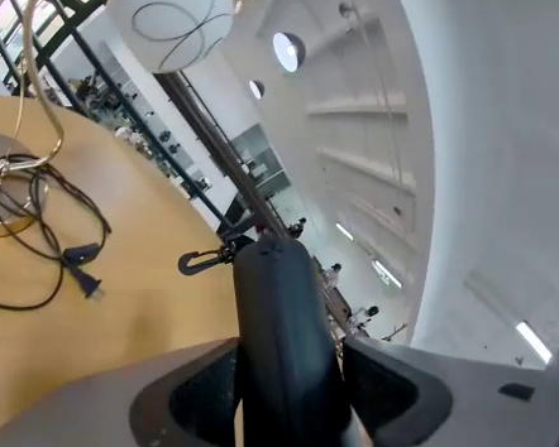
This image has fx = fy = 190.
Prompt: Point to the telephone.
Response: I can't spot any telephone.

